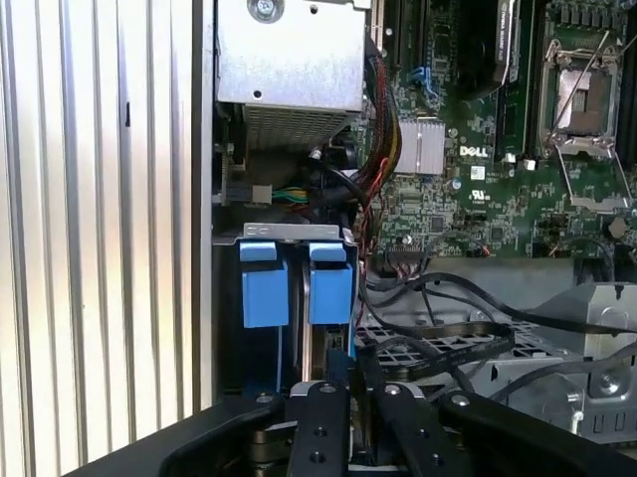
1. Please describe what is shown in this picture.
The picture shows the open interior of a Dell computer beside a ridged metallic surface, with a green circuit board, cables and blue plastic parts visible and a black gripper at the bottom edge.
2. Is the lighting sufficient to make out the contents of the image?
Yes, the scene is lit well enough for its main contents to be discerned.
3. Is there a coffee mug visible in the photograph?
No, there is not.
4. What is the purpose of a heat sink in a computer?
To draw heat away from components.
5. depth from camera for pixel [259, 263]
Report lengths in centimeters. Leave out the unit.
17.9
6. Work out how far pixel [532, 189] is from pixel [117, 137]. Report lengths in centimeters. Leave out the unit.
35.3
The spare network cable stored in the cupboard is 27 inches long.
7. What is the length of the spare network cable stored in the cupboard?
The spare network cable is 27 inches long.
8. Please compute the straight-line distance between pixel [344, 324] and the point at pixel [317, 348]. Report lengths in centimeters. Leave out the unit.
1.8
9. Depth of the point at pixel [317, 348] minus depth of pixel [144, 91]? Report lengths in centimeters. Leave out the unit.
-10.7
